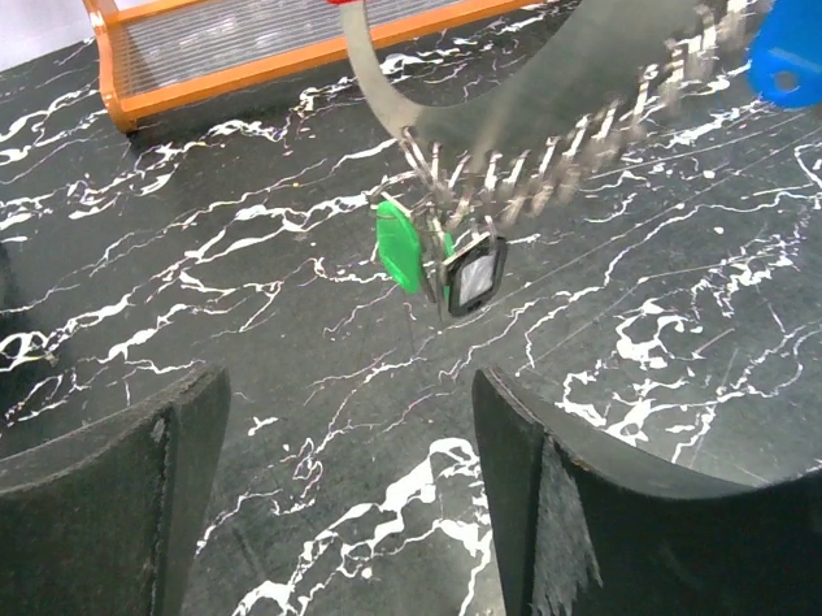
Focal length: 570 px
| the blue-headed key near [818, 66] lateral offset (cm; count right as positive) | 10 |
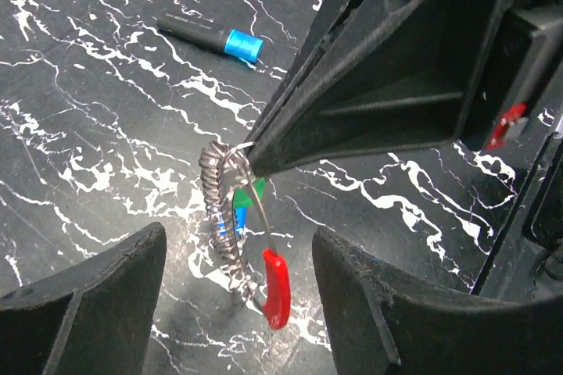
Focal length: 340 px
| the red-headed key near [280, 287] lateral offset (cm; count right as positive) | 2 |
